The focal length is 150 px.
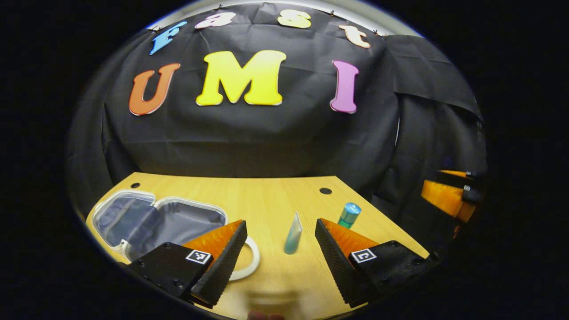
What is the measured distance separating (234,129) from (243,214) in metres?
0.34

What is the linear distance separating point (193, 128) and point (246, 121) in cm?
21.5

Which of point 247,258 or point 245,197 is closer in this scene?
point 247,258

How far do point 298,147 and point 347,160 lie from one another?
0.27m

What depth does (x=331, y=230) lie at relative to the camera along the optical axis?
114mm

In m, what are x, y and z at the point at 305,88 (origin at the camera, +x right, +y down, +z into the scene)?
(0.086, -0.329, 0.484)

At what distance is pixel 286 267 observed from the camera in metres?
0.21

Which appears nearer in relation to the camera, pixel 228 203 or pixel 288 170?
pixel 228 203

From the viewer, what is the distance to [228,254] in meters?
0.08

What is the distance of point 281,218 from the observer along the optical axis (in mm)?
374

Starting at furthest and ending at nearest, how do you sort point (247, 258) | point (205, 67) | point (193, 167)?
1. point (193, 167)
2. point (205, 67)
3. point (247, 258)

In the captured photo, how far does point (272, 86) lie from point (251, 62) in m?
0.14

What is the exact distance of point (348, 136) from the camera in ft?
1.98

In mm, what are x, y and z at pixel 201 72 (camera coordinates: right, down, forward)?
(-319, -390, 369)

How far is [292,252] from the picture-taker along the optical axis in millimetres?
246

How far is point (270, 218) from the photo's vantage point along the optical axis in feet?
1.20

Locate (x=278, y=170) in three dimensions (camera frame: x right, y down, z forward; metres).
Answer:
(-0.023, 0.042, 0.597)

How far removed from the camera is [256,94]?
1.491ft

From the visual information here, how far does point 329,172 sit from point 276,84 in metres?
0.51

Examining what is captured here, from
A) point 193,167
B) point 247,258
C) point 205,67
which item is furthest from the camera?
point 193,167

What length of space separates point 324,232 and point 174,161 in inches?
24.79

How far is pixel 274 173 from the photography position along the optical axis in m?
0.60

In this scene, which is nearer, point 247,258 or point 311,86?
point 247,258
